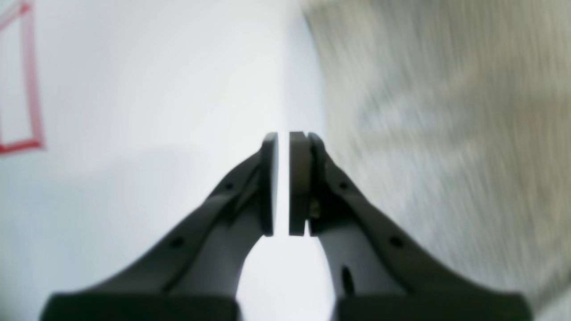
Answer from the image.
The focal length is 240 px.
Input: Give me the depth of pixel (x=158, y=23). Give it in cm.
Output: 24
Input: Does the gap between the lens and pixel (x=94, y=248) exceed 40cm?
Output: No
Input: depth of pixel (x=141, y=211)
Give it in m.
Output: 0.25
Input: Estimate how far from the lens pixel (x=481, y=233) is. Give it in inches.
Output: 8
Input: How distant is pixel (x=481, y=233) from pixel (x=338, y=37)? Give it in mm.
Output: 195
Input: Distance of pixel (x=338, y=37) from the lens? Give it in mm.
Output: 196
